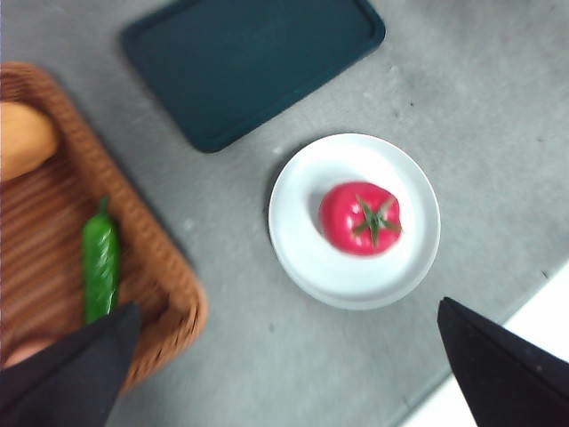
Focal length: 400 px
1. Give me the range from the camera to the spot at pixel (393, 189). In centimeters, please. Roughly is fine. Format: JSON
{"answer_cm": 45}
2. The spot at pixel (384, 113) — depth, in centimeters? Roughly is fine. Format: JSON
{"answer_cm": 47}
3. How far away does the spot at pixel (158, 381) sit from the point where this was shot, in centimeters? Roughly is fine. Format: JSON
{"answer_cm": 39}
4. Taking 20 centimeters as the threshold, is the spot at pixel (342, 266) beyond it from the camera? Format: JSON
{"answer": true}
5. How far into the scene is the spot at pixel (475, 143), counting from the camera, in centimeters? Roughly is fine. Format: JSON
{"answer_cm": 48}
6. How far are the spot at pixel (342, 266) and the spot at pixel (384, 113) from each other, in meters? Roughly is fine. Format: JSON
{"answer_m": 0.19}
